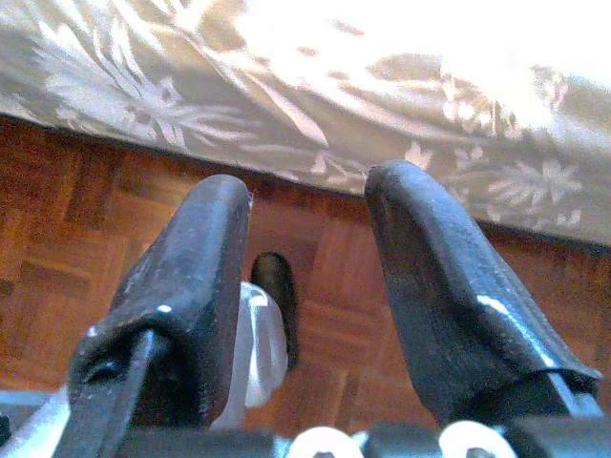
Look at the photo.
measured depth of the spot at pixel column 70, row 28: 12.5 inches.
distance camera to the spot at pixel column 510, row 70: 11.4 inches.
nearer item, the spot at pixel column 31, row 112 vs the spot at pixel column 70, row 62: The spot at pixel column 70, row 62.
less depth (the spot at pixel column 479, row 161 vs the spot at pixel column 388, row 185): The spot at pixel column 388, row 185.
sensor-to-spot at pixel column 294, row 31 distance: 11.5 inches.
